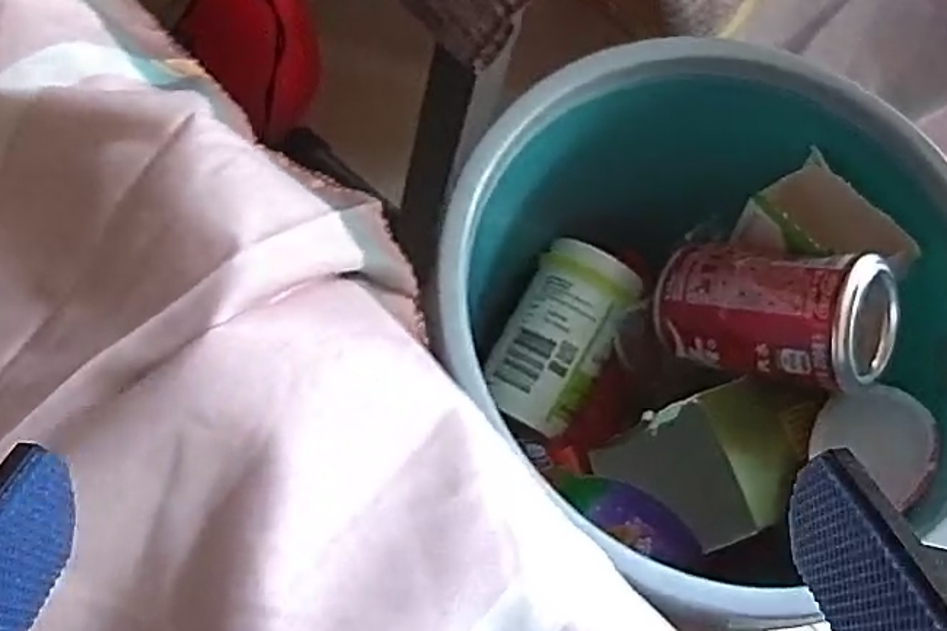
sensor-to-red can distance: 0.340 m.
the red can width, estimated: 0.048 m.
